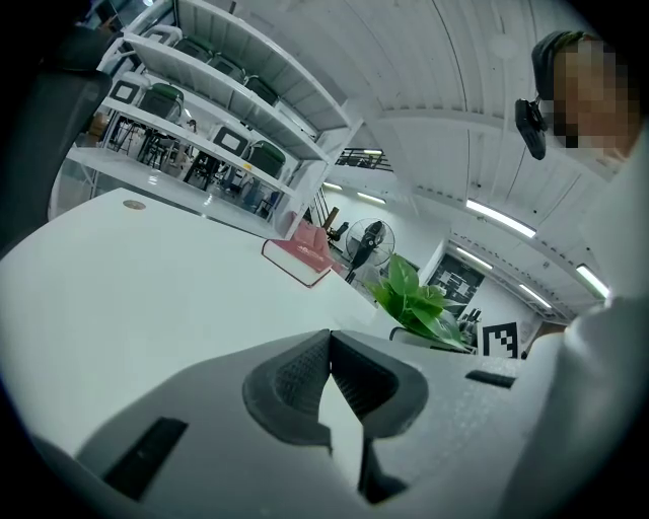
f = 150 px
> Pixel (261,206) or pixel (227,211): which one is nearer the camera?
pixel (227,211)
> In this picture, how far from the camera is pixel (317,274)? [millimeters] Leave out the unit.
380
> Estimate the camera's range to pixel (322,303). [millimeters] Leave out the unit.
347
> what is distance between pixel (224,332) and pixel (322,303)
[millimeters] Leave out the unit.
232
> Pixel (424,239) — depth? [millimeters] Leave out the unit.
3634
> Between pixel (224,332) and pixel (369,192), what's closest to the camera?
pixel (224,332)
